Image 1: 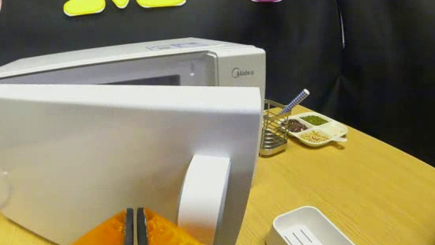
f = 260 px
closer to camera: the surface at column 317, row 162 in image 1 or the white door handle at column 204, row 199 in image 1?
The white door handle at column 204, row 199 in image 1.
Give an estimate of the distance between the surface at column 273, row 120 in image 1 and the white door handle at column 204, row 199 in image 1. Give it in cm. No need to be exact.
43 centimetres.
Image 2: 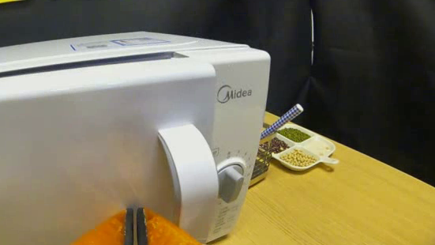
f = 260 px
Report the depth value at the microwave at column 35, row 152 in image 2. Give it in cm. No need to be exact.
9 centimetres.
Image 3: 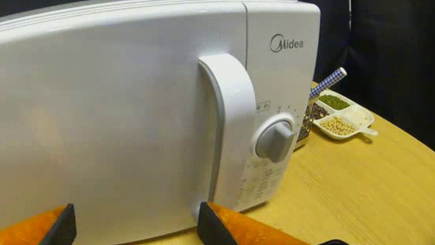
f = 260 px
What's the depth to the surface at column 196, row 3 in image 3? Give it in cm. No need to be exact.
12 centimetres.
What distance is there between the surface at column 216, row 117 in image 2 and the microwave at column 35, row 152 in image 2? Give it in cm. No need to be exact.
11 centimetres.
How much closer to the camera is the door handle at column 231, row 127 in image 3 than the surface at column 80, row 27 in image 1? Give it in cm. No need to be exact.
39 centimetres.
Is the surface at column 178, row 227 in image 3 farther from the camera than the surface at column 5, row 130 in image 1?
Yep.
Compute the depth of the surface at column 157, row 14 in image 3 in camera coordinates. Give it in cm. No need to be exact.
11 centimetres.
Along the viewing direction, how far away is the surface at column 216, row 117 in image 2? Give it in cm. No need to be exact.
16 centimetres.
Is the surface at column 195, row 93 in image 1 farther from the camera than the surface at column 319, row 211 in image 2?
Nope.
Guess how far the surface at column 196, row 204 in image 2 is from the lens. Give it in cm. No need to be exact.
13 centimetres.
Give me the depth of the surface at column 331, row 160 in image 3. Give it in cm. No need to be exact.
37 centimetres.
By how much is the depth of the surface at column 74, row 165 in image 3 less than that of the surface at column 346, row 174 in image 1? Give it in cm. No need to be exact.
30 centimetres.
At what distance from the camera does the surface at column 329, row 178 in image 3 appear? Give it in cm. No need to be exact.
33 centimetres.
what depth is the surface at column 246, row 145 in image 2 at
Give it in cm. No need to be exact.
20 centimetres.
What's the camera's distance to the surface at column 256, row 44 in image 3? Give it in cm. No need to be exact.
14 centimetres.
